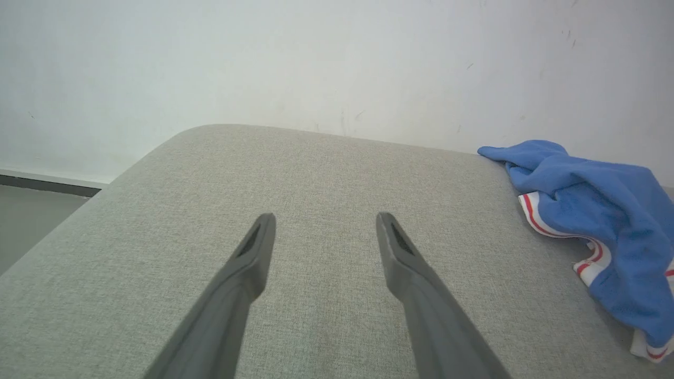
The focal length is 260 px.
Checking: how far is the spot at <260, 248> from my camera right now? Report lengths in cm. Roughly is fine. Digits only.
8
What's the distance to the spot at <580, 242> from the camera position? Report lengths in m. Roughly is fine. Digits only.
0.26
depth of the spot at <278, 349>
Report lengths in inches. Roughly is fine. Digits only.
7
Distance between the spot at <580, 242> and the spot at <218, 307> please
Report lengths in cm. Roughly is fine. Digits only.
34
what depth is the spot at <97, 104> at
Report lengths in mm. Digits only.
617
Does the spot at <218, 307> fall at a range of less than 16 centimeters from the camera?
Yes.
